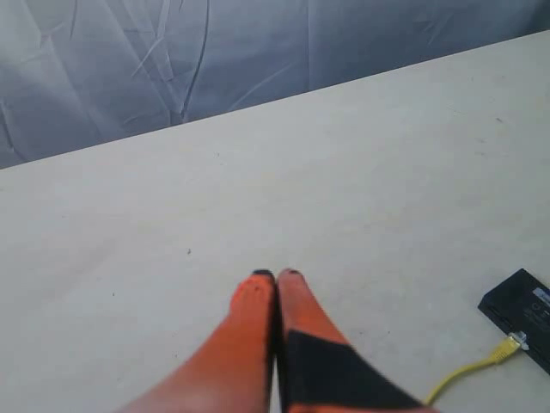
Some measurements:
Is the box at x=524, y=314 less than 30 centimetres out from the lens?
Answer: no
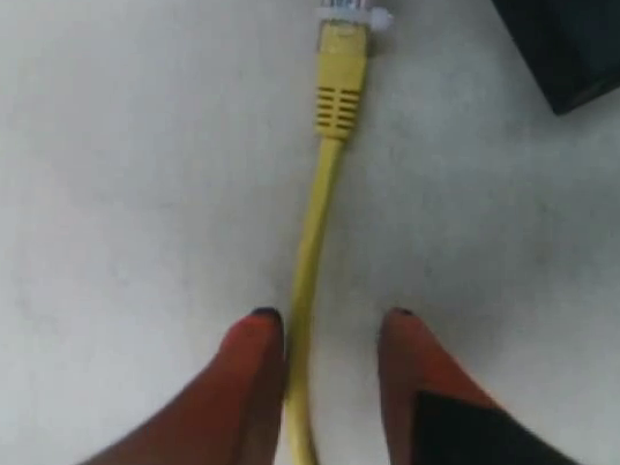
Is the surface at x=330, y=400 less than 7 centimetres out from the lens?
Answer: no
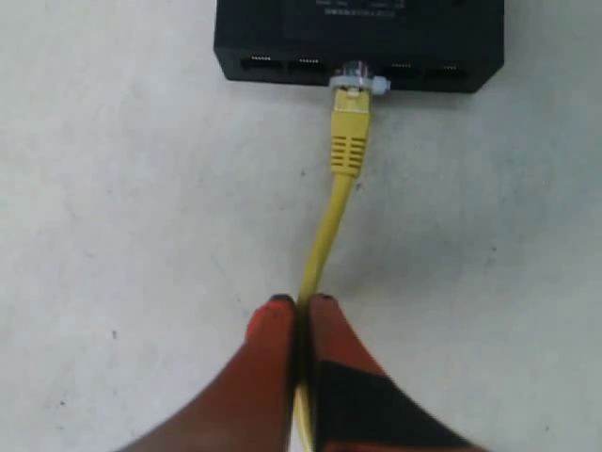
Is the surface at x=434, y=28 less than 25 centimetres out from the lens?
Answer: yes
